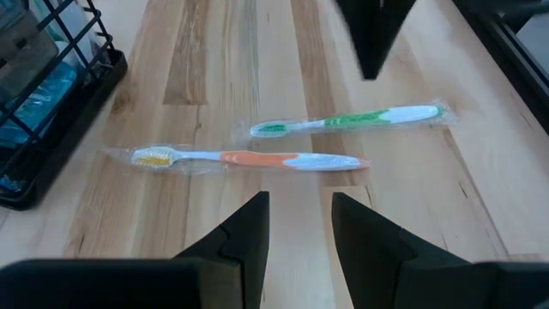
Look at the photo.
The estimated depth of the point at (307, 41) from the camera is 31.3 centimetres.
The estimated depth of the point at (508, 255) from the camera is 19.6 centimetres.
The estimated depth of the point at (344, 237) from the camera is 9.0 centimetres.
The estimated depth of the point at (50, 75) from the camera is 20.1 centimetres.
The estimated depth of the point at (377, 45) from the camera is 18.1 centimetres.
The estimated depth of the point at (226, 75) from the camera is 27.7 centimetres.
